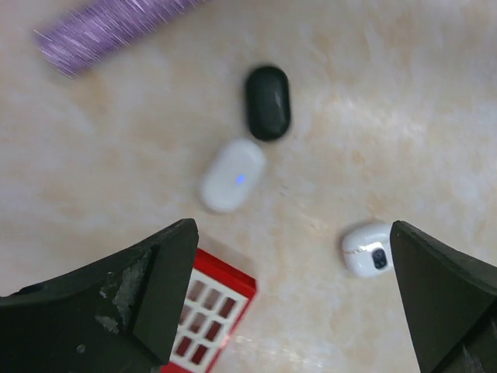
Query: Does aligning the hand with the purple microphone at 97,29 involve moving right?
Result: No
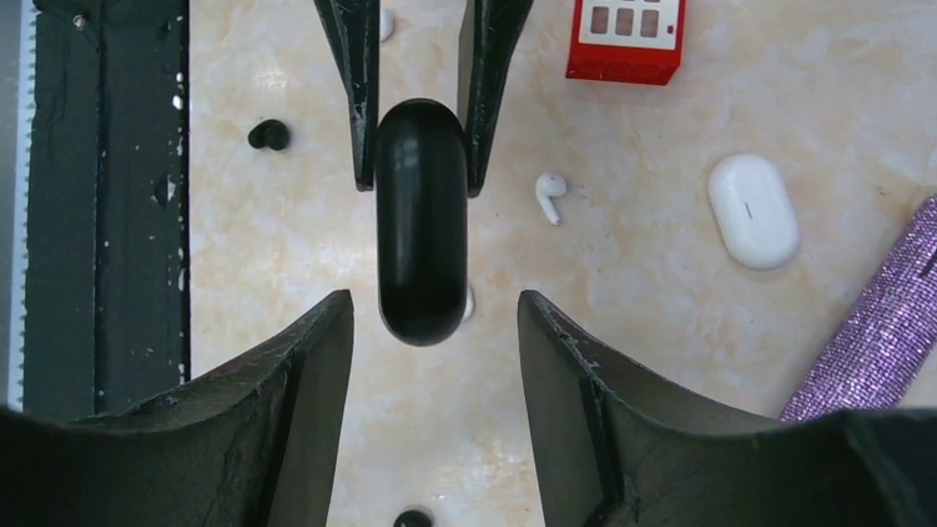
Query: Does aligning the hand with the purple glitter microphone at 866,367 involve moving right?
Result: Yes
